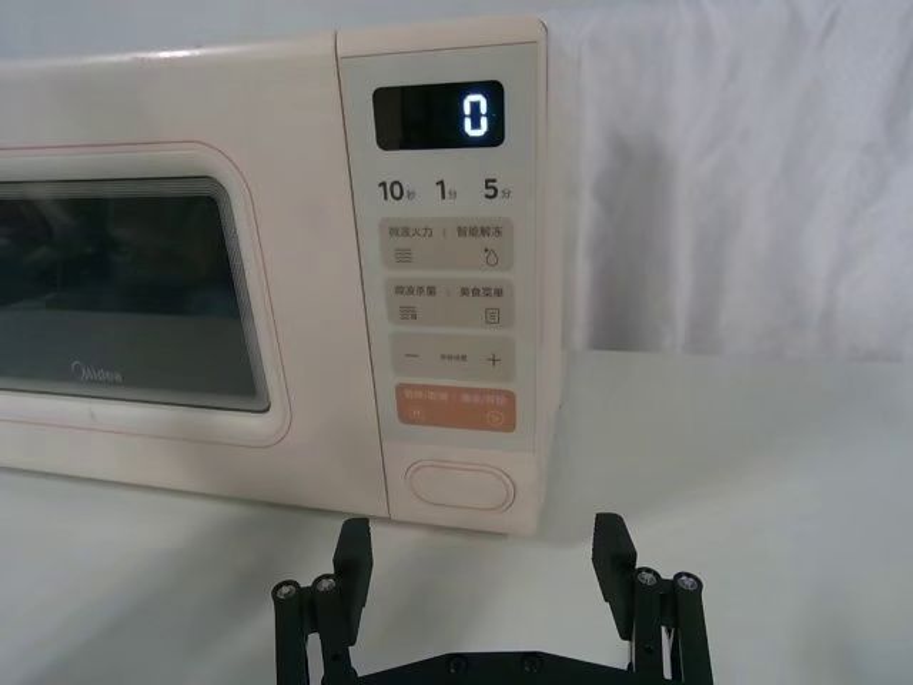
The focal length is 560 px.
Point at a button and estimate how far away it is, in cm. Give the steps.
Pixel: (442, 484)
Opposite edges: (407, 480), (514, 490)
Span in the image = √((514 − 407)² + (490 − 480)²) = 107 px
True span ≈ 5.6 cm
Distance from the camera = focal length × true span / span in the image = 560 × 5.6 / 107 = 29.3 cm
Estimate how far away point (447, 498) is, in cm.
29.4
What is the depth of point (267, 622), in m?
0.267
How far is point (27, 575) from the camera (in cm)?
30.0
